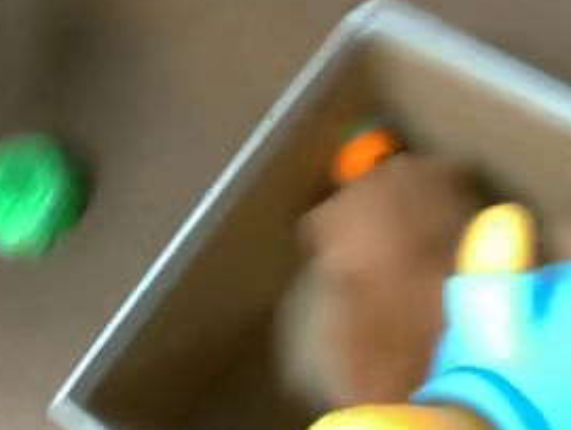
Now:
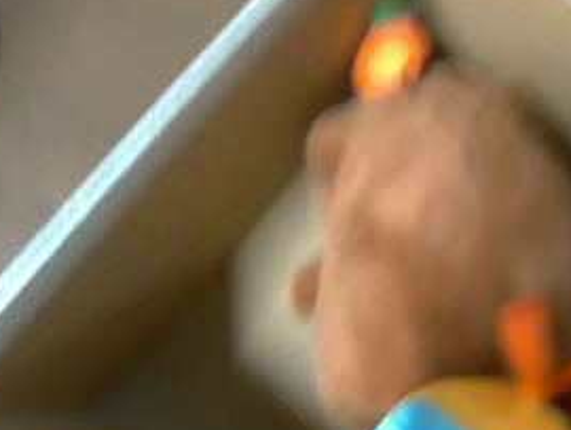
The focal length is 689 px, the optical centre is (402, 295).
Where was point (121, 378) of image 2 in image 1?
[192, 406]
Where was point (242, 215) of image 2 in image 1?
[271, 275]
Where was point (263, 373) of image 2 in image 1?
[297, 395]
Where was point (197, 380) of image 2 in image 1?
[248, 405]
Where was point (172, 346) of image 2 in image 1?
[228, 381]
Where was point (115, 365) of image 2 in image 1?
[188, 392]
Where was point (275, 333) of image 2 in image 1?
[304, 364]
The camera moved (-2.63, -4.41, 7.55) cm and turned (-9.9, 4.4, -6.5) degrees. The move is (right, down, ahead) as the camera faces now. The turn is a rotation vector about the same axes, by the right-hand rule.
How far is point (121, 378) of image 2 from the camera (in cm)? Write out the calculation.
Same point in image 1: (192, 406)
Lens distortion: small
Without the rotation = (192, 406) rotated by (9.9, -4.4, 6.5) degrees = (130, 260)
Shift in y = 260 - 378 = -118 px
Pixels from centre = 260 - 295 = -35 px
Depth = (focal length * move down - pixels from centre * move ahead) / shift = (689 * (-4.41) - (-35) * 7.55) / (-118) = (-3038.49 - (-264.25)) / (-118) = -2774.24 / (-118) = 23.5 cm
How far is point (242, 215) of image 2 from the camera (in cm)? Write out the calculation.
Same point in image 1: (271, 275)
Lens distortion: small
Without the rotation = (271, 275) rotated by (9.9, -4.4, 6.5) degrees = (222, 134)
Shift in y = 134 - 215 = -81 px
Pixels from centre = 134 - 295 = -161 px
Depth = (focal length * move down - pixels from centre * move ahead) / shift = (689 * (-4.41) - (-161) * 7.55) / (-81) = (-3038.49 - (-1215.55)) / (-81) = -1822.94 / (-81) = 22.5 cm
